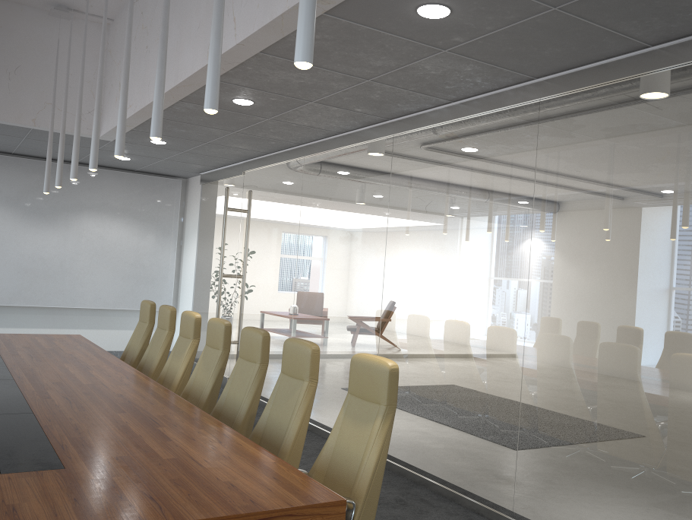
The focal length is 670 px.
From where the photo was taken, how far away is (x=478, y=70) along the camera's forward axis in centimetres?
513

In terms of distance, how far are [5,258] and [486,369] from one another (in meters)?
8.91

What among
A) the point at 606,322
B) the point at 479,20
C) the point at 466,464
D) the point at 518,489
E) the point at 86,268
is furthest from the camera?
the point at 86,268

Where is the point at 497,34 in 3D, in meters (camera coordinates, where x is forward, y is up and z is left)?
(4.38, 1.47, -0.99)

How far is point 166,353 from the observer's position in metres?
7.16

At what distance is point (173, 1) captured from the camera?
6464mm

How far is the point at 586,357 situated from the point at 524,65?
2163 millimetres

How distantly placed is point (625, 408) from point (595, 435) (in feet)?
1.04

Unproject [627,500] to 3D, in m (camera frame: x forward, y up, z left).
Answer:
(4.34, -1.56, -1.83)

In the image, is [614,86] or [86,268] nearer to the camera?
[614,86]

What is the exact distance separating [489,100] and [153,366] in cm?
430

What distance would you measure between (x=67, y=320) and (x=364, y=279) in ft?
22.9

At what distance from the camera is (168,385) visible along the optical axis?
21.6ft

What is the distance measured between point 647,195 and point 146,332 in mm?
5678

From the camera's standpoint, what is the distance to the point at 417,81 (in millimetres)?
5552

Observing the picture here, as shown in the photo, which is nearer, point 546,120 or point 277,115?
point 546,120

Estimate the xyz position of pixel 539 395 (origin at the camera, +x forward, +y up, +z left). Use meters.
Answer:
(5.03, -1.02, -1.46)

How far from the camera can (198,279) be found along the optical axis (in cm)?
1186

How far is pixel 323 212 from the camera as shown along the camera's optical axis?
26.7 feet

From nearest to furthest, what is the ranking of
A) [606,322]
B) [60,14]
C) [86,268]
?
1. [606,322]
2. [60,14]
3. [86,268]

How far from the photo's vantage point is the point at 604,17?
3982mm

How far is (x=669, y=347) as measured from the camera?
416cm

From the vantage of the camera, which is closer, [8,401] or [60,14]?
[8,401]
